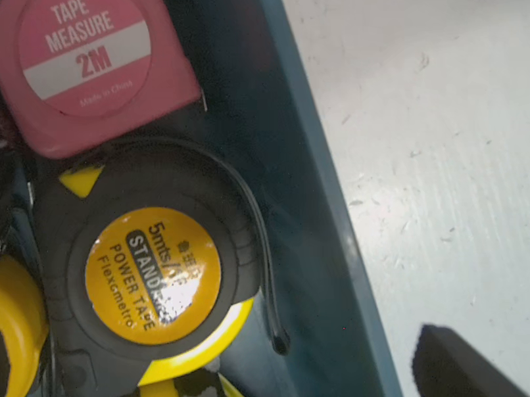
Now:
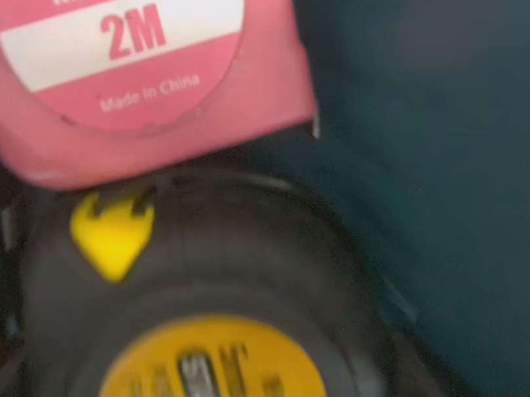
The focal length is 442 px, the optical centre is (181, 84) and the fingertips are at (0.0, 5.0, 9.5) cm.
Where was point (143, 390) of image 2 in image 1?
[109, 260]
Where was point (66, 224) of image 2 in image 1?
[59, 177]
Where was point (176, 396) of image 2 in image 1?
[129, 261]
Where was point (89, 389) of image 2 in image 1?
[78, 264]
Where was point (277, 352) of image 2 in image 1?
[182, 224]
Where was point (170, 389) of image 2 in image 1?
[124, 257]
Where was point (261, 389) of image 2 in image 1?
[176, 248]
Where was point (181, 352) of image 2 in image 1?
[128, 234]
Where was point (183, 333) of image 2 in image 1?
[127, 223]
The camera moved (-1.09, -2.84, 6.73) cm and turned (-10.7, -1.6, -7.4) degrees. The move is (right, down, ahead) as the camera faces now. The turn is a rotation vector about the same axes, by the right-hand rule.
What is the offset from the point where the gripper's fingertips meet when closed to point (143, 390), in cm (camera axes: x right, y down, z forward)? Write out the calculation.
Same point in image 1: (109, 260)
Lens distortion: small
Corrected for the turn = (109, 260) rotated by (10.7, 1.6, 7.4) degrees = (109, 161)
Parallax in y = 161 - 390 = -229 px
Pixels from centre = 161 - 84 = 77 px
Depth = (focal length × move down - pixels from centre × move ahead) / parallax = (442 × (-2.84) - 77 × 6.73) / (-229) = (-1255.28 - 518.21) / (-229) = -1773.49 / (-229) = 7.7 cm
Right of the camera ≈ -0.7 cm
Down from the camera ≈ 5.0 cm
From the fingertips = (right, down, depth) - fingertips = (-0.7, 5.0, 7.7) - (0.0, 5.0, 9.5) = (-0.7, 0.0, -1.8) cm
Between the fingers? yes
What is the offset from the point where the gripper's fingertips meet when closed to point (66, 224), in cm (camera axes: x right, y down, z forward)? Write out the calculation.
Same point in image 1: (59, 177)
Lens distortion: small
Corrected for the turn = (59, 177) rotated by (10.7, 1.6, 7.4) degrees = (69, 78)
Parallax in y = 78 - 224 = -146 px
Pixels from centre = 78 - 84 = -6 px
Depth = (focal length × move down - pixels from centre × move ahead) / parallax = (442 × (-2.84) - (-6) × 6.73) / (-146) = (-1255.28 - (-40.38)) / (-146) = -1214.9 / (-146) = 8.3 cm
Right of the camera = (x - centre x) × depth / focal length = (66 - 181) × 8.3 / 442 = -2.2 cm
Down from the camera = (y - centre y) × depth / focal length = (224 - 84) × 8.3 / 442 = 2.6 cm
From the fingertips = (right, down, depth) - fingertips = (-2.2, 2.6, 8.3) - (0.0, 5.0, 9.5) = (-2.2, -2.4, -1.2) cm
Between the fingers? no
